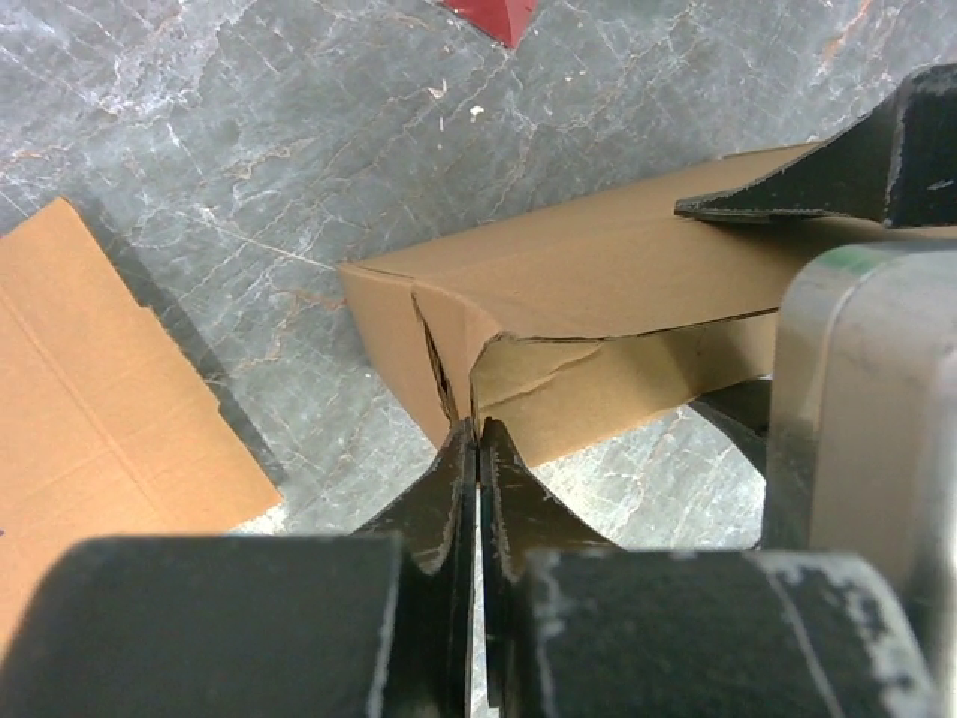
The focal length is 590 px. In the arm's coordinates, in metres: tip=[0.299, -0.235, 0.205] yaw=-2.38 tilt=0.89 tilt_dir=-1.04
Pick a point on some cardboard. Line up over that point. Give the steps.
Cardboard: pixel (117, 445)
Spot straight below the gripper: (390, 392)
Gap right in the image ≈ -0.137 m
Gap up in the image ≈ -0.023 m
Image right, in the arm's axes = (cos(yaw), sin(yaw)) = (cos(-2.38), sin(-2.38)) = (-0.724, -0.690)
Image up, in the arm's axes = (-sin(yaw), cos(yaw)) = (0.690, -0.724)
Move = gap right · image right + gap up · image up = -0.137 · (-0.724, -0.690) + (-0.023) · (0.690, -0.724) = (0.083, 0.111) m
Goal = tip + move = (0.299, -0.235) + (0.083, 0.111) = (0.382, -0.124) m
Distance to move = √(0.083² + 0.111²) = 0.139 m
Lined up to begin with (within 0.02 m)? 0.139 ≥ 0.02, so no
